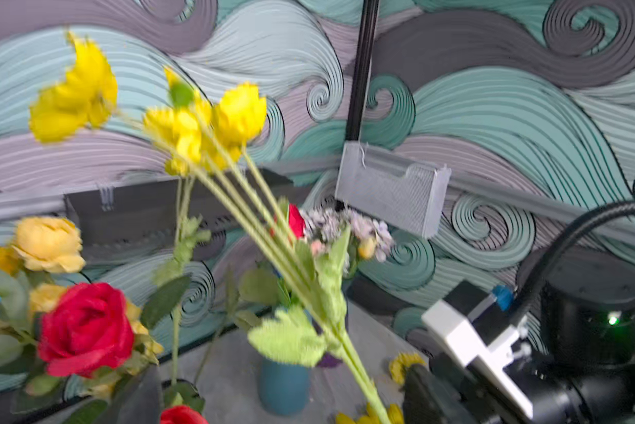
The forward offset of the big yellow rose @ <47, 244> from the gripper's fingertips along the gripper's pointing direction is 7.5 in.
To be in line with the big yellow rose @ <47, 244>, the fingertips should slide 8.3 in to the left.
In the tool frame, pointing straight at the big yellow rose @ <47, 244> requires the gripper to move down.
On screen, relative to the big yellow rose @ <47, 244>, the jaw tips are lower.
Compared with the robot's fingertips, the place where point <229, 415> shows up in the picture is lower.
